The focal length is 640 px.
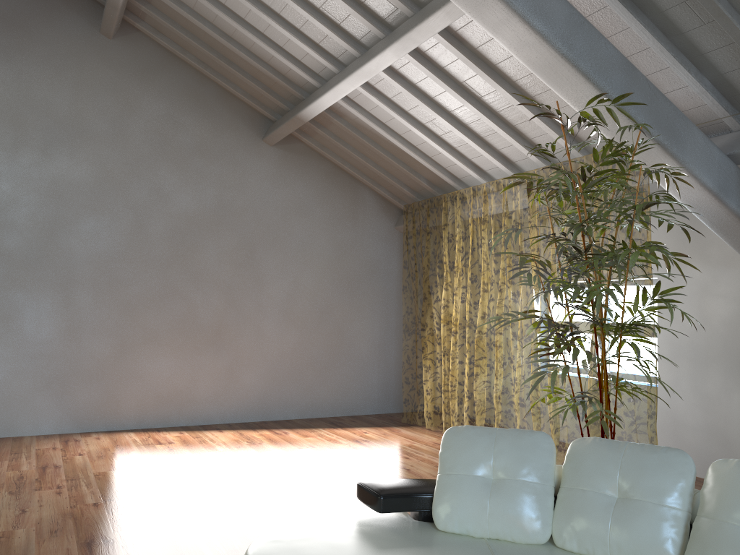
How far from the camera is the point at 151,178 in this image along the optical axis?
688cm

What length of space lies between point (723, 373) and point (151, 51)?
6.33 metres

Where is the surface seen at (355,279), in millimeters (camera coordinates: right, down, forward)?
(-175, 22, 7959)

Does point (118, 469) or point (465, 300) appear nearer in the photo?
point (118, 469)

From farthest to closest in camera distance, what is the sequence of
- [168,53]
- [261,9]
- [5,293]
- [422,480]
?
[168,53] → [5,293] → [261,9] → [422,480]

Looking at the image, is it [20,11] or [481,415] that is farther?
[481,415]

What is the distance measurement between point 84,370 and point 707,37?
607 cm

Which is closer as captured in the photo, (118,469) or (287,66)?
(118,469)

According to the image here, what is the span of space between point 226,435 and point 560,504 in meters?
4.61

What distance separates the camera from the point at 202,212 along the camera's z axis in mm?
7117

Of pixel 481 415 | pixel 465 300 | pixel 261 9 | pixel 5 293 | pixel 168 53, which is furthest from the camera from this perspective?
pixel 481 415

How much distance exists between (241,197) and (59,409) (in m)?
2.91

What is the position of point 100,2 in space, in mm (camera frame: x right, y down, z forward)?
(-2745, -2797, 6518)

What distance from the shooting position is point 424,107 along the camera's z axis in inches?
224

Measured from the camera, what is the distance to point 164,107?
6.97 metres

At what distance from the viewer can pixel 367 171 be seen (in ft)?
25.2

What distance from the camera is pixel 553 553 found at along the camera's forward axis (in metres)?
2.38

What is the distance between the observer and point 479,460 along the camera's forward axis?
2624 mm

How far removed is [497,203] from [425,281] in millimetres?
11284

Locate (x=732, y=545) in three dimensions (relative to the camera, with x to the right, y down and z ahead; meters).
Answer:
(1.12, 0.83, 1.97)

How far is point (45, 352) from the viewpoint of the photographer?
6.34 m

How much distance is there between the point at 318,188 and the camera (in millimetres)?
7772

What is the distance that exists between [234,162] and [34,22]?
2.37 meters
